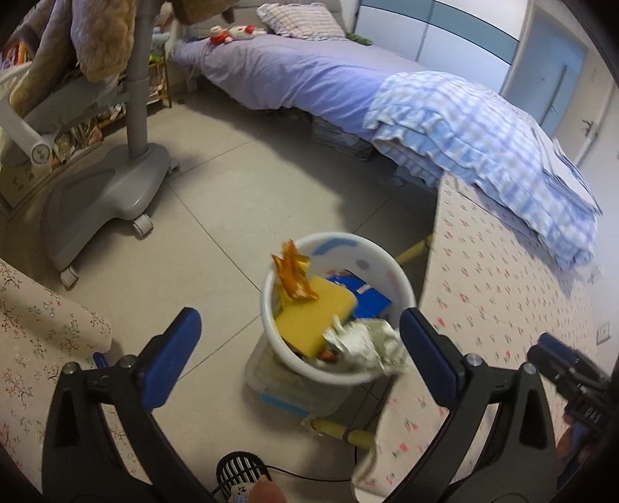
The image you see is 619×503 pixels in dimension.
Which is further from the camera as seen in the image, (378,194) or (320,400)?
(378,194)

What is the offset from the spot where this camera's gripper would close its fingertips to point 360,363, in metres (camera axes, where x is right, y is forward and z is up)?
(0.059, 0.073, -0.081)

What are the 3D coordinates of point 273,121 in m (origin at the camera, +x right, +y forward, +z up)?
(-0.131, 1.062, 0.603)

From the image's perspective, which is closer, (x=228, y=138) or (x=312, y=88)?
(x=312, y=88)

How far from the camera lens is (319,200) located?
77.6cm

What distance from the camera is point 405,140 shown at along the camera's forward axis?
1.553 ft

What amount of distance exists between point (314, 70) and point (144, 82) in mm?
537

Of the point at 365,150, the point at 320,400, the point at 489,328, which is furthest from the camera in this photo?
the point at 365,150

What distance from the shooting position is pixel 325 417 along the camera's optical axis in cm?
41.3

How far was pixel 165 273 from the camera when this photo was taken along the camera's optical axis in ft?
1.841

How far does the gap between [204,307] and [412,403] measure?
489mm

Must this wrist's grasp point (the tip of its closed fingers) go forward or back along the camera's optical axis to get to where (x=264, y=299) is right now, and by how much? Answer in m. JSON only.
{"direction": "forward", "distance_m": 0.111}

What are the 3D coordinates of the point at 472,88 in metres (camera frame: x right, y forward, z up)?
(0.475, 0.418, 0.426)

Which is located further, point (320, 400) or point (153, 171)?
point (153, 171)

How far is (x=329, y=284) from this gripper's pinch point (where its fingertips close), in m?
0.143

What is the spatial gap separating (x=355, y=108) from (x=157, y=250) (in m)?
0.698

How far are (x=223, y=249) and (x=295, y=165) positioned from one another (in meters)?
0.439

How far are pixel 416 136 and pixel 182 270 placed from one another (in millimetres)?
666

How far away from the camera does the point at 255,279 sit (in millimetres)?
592

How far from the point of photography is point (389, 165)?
959 millimetres

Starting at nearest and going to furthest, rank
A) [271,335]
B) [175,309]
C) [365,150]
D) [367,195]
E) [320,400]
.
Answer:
[271,335], [320,400], [175,309], [367,195], [365,150]

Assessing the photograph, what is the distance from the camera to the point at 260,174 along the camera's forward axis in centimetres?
81.8

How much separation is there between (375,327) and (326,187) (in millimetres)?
651

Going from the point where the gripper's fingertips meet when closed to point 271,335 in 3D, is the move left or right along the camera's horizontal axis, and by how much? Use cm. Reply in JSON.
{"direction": "left", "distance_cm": 2.8}

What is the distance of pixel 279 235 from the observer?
679 mm

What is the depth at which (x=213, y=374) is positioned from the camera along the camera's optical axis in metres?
0.443

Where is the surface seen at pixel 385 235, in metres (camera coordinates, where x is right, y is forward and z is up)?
(0.275, 0.729, 0.027)
